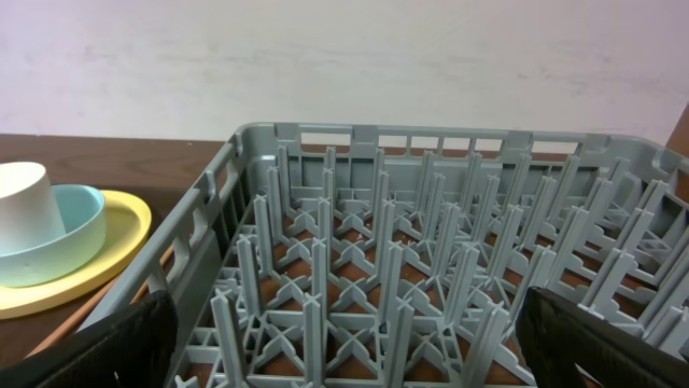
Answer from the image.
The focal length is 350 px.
How far forward is the round yellow plate at pixel <25, 301>, measured from the fingertips along where the gripper points? Around 15.0 cm.
Does the round yellow plate at pixel <25, 301> lie left or right of the jaws? Left.
